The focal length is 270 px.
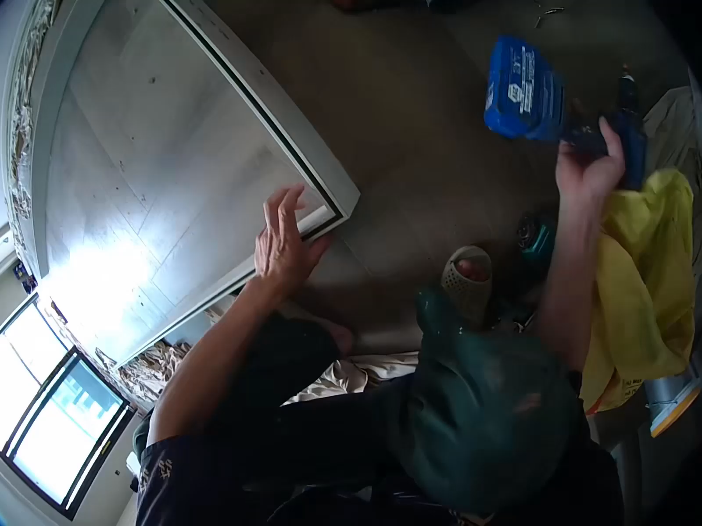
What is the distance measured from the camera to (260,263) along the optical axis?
35.7 centimetres

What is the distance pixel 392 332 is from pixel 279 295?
32.1cm

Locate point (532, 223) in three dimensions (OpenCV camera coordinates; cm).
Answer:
(28.2, -5.8, 34.2)

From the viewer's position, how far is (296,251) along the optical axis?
13.67 inches

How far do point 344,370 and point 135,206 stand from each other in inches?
26.70

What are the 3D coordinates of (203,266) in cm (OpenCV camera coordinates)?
(-35.8, 1.0, 58.8)

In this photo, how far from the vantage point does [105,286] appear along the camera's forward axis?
0.813 metres

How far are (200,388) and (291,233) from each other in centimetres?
22.6

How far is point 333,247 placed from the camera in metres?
0.491

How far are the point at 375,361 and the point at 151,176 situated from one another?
67.9 cm

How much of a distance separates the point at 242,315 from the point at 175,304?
550 millimetres

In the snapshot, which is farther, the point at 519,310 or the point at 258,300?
the point at 519,310

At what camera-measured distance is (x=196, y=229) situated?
1.727ft

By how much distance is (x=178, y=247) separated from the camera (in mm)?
570

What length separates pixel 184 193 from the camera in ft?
1.561

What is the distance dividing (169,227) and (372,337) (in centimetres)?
54.8

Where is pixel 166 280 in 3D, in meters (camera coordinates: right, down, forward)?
(-0.537, 0.052, 0.651)

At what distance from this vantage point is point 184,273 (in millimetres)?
616

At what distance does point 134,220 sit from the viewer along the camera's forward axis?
544 mm
